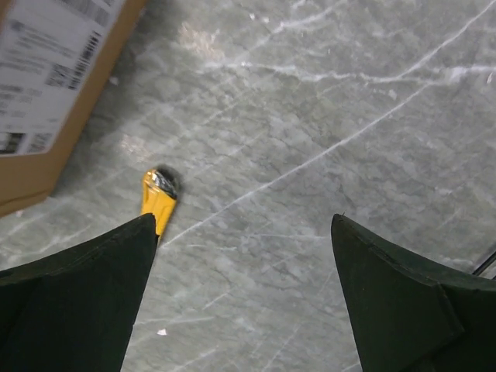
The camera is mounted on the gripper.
### Locate the yellow box cutter in 3D relative to the camera. Output x, y, z in millimeters, where the axes are x right, y down, z forward.
(-78, -3, 255)

